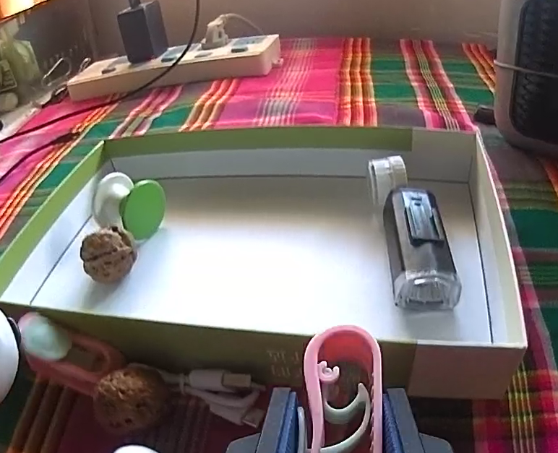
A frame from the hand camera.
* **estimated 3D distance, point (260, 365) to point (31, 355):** 99 millimeters.
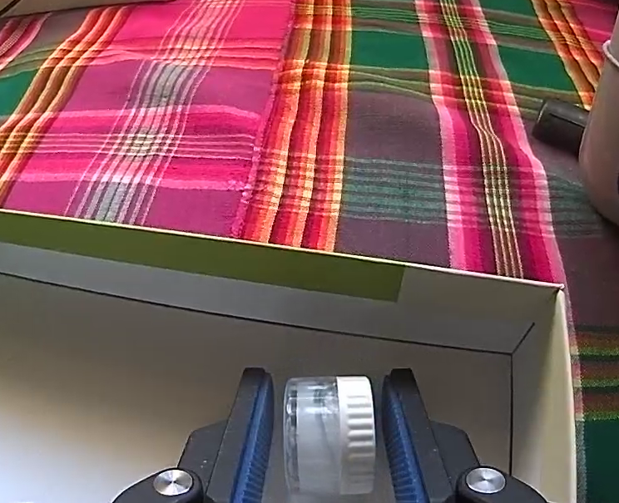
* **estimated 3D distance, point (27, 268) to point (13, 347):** 26 millimeters.
